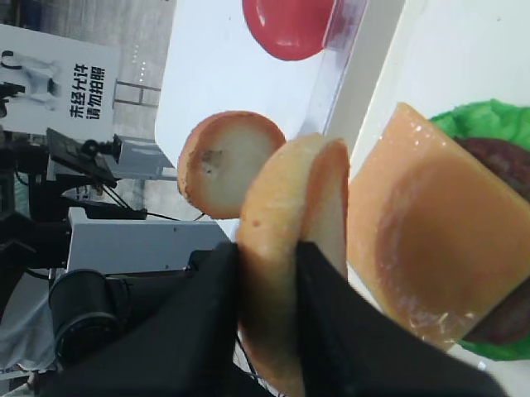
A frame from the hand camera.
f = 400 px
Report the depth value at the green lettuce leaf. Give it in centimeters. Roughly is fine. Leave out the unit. 19
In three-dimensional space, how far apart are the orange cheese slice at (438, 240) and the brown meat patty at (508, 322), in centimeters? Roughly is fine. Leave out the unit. 4
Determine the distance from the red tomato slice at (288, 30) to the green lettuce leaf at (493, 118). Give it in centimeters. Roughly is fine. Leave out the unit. 16
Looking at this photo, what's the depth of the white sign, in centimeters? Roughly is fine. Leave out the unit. 288
